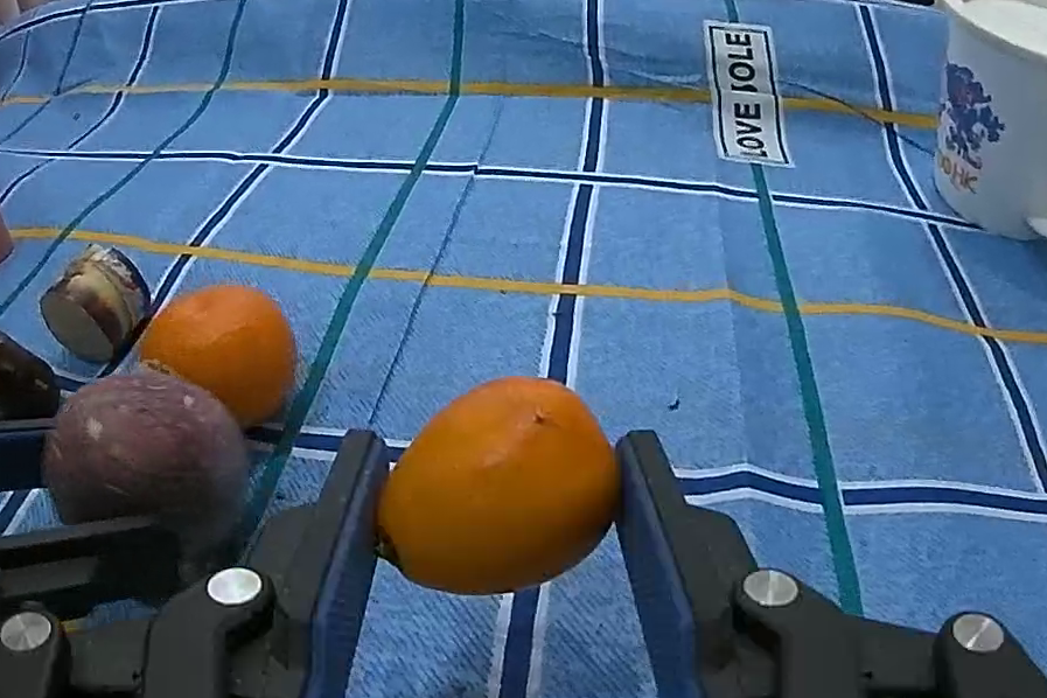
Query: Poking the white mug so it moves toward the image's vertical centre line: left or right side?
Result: right
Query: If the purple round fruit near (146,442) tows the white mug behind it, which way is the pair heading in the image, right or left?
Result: left
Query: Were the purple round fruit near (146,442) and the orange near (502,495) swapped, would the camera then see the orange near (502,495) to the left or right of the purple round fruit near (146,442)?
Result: left
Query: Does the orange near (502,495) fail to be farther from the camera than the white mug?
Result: yes
